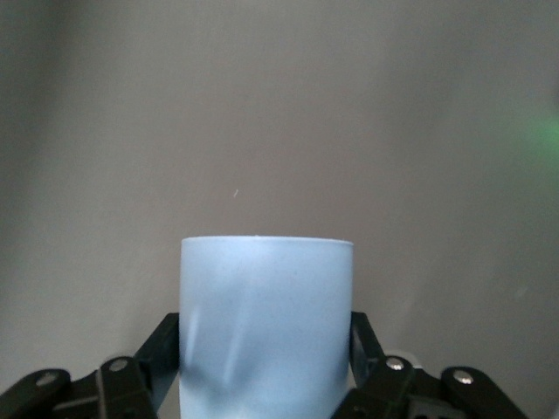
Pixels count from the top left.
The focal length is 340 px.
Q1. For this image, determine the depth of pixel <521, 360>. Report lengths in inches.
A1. 24.0

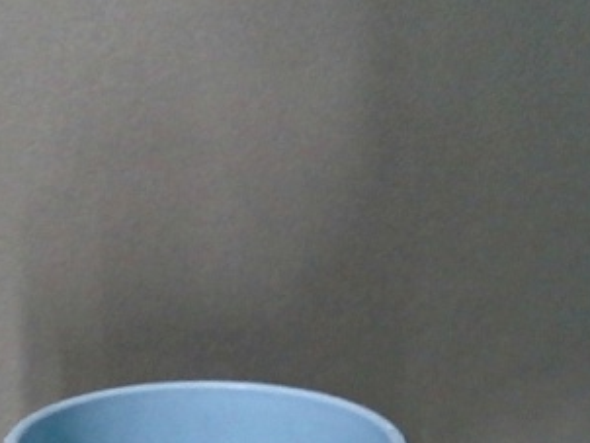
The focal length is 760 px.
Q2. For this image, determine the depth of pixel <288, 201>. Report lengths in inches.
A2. 7.2

